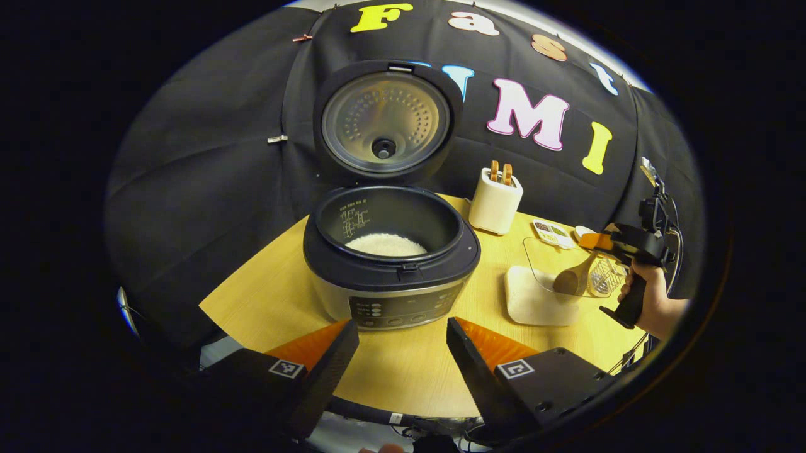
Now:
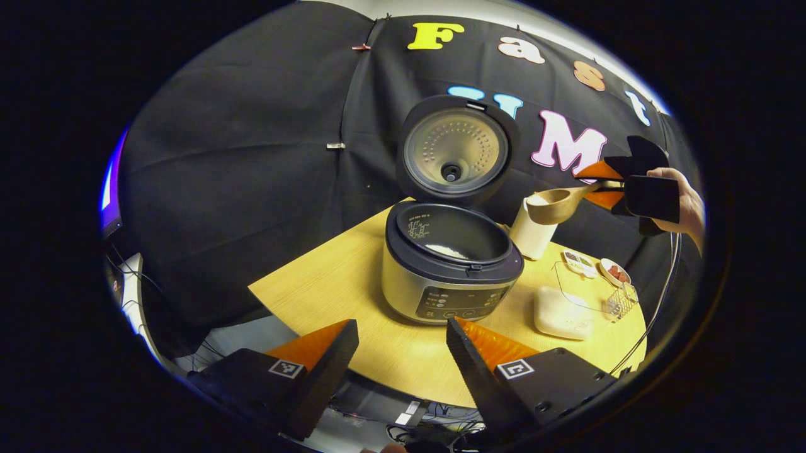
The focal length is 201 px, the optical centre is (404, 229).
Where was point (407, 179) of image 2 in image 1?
[332, 163]
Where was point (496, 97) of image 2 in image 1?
[445, 68]
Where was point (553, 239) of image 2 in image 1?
[519, 209]
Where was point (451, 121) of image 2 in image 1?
[374, 89]
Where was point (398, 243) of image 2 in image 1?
[316, 249]
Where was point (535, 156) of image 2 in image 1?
[491, 124]
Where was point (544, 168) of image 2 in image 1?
[502, 136]
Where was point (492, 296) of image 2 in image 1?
[442, 297]
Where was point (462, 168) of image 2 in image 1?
[397, 142]
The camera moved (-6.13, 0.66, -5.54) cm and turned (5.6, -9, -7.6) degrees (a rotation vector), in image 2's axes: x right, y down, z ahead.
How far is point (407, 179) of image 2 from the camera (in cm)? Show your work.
In image 1: (332, 163)
Lens distortion: too large to triangulate
Depth ≈ 38.7 cm
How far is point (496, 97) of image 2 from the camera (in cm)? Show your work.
In image 1: (445, 68)
Lens distortion: too large to triangulate
Depth ≈ 61.1 cm
